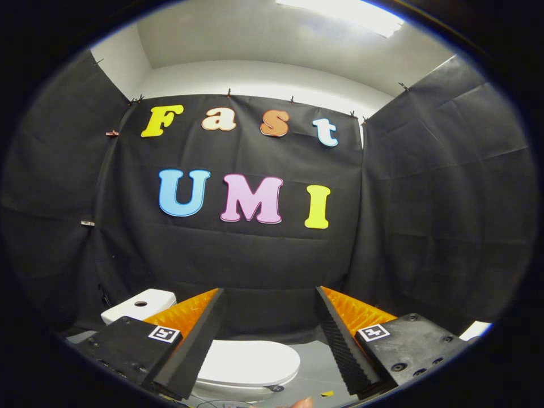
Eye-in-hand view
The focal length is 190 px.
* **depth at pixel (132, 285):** 0.860 m.
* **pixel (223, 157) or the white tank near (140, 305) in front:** The white tank near (140, 305).
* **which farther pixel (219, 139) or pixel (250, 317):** Pixel (219, 139).
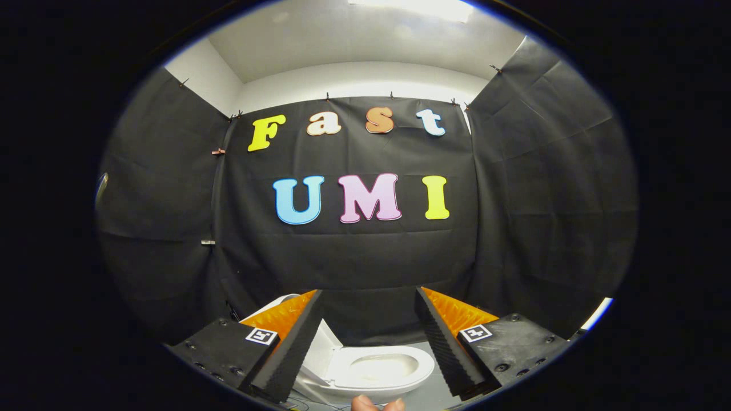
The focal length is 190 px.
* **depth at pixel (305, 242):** 1.041 m.
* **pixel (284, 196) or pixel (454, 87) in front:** Pixel (284, 196).
